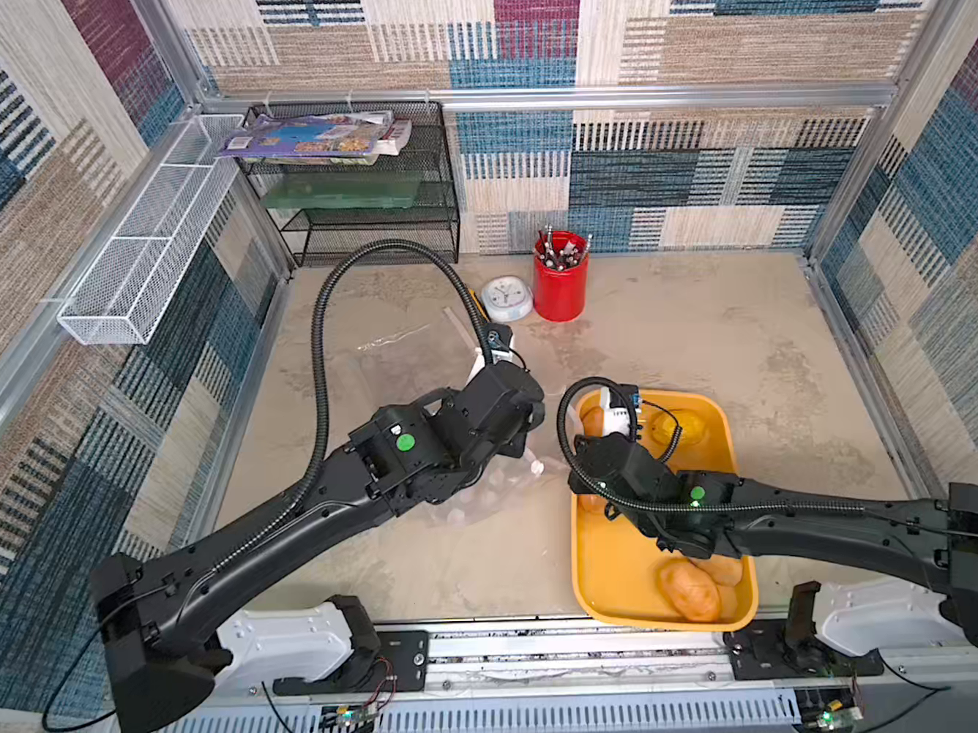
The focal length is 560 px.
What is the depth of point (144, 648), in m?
0.38
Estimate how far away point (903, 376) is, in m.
1.00
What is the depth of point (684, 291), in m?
1.18
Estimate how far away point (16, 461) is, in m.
0.61
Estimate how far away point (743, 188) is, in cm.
114.6
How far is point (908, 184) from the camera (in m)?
0.97
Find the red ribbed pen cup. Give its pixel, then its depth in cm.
(559, 287), 110.5 cm
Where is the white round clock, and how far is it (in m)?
(504, 299), 1.116 m
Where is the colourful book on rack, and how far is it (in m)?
(338, 137), 0.833 m
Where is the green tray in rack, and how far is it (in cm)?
(314, 189), 100.1 cm
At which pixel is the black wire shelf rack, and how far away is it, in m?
(353, 183), 1.058 m
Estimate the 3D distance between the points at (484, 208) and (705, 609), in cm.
81.7
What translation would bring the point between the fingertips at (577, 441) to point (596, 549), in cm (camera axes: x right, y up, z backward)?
3.2, -16.9, -2.3
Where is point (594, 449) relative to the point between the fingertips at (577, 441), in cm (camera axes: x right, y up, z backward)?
0.4, 3.5, 18.8
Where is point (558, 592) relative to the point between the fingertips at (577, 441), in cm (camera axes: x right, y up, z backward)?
-2.7, -21.6, 1.1
